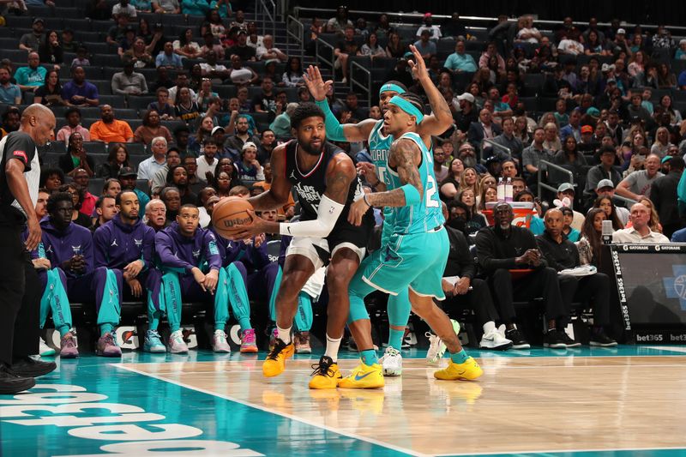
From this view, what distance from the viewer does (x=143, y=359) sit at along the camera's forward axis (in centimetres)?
813

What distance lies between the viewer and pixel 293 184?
6.62 meters

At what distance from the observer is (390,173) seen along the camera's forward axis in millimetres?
6480

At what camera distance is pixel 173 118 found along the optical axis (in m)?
14.5

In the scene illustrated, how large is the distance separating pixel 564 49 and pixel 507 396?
51.5ft

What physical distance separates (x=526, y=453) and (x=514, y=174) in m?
9.60

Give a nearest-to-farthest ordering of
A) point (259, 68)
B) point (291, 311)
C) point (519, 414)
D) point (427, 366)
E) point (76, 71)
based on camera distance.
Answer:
point (519, 414)
point (291, 311)
point (427, 366)
point (76, 71)
point (259, 68)

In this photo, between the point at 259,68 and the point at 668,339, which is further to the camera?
the point at 259,68

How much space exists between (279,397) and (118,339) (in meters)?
3.67

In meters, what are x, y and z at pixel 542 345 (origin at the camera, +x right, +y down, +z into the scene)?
(2.08, 1.22, 10.09)

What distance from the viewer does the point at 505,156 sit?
15.1 m

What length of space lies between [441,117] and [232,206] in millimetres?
1565

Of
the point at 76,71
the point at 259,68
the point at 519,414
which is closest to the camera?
the point at 519,414

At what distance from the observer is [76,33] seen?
16359 millimetres

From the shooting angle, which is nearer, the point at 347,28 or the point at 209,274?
the point at 209,274

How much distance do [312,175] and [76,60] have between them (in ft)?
32.7

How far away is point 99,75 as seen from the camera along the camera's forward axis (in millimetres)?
15633

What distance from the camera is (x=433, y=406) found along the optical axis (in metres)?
5.44

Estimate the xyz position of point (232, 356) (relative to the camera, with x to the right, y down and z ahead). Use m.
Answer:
(-0.98, 1.14, 8.62)

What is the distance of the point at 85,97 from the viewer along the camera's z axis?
14.4 m

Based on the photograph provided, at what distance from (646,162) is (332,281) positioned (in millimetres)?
9272

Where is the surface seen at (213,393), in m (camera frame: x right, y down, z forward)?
(-0.78, 1.00, 5.82)
